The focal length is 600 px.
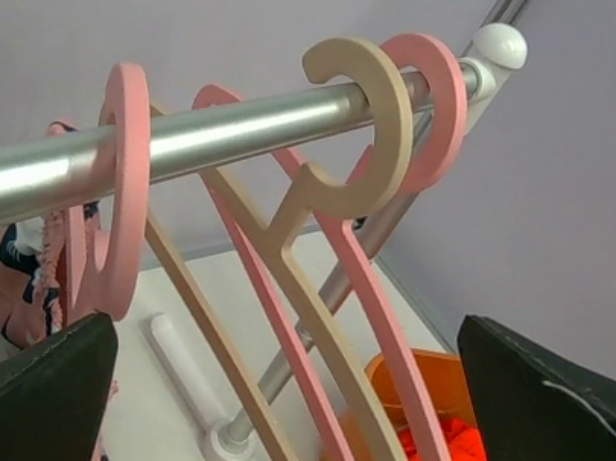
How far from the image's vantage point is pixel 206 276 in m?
0.854

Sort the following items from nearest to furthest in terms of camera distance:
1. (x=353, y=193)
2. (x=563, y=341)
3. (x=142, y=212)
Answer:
(x=142, y=212) < (x=353, y=193) < (x=563, y=341)

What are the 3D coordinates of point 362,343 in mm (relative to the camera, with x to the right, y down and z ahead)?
(82, 169, 886)

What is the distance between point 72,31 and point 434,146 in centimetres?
38.1

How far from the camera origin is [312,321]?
0.281 metres

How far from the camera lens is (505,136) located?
90.6 centimetres

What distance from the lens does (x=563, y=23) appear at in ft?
2.678

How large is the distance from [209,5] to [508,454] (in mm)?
550

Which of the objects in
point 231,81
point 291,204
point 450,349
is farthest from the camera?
point 450,349

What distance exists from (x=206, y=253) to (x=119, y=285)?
734 millimetres

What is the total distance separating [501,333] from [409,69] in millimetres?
193

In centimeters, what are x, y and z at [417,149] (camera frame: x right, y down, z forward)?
(5.2, -3.8, 28.7)

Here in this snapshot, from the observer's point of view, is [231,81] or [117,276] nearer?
[117,276]

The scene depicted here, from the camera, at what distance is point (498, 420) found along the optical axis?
0.403 feet

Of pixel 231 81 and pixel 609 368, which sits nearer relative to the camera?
pixel 231 81

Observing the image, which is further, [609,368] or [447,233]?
[447,233]

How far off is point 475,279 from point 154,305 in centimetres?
52.4

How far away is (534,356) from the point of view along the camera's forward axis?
11.2cm

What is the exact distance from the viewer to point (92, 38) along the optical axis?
1.747 ft

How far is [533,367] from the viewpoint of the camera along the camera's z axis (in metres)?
0.106

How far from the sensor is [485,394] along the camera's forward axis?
5.15 inches

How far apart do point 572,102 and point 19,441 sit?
2.830ft

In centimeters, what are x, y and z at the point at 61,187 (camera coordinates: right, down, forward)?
(-6.4, -1.1, 15.3)
